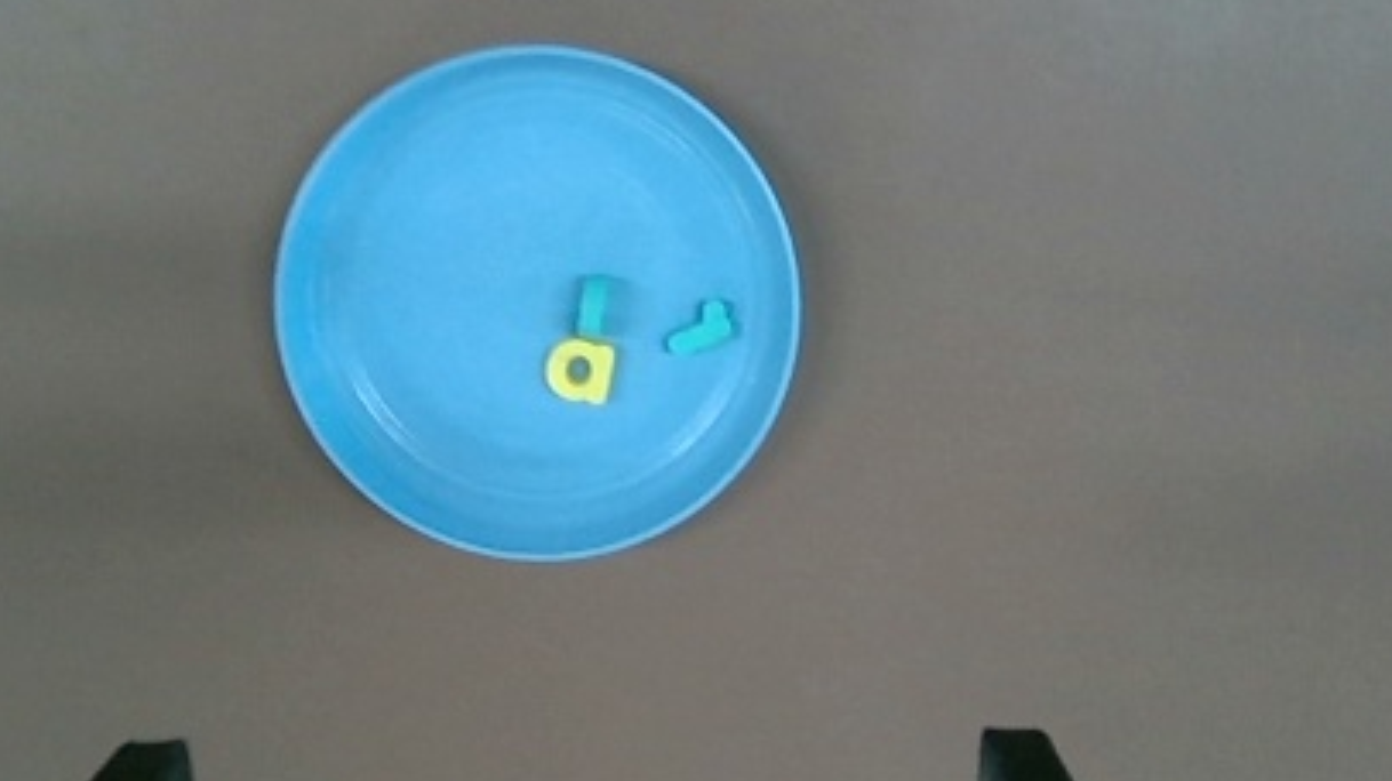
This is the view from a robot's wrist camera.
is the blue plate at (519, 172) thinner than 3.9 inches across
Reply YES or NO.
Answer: NO
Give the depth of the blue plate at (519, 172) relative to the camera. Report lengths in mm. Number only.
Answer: 511
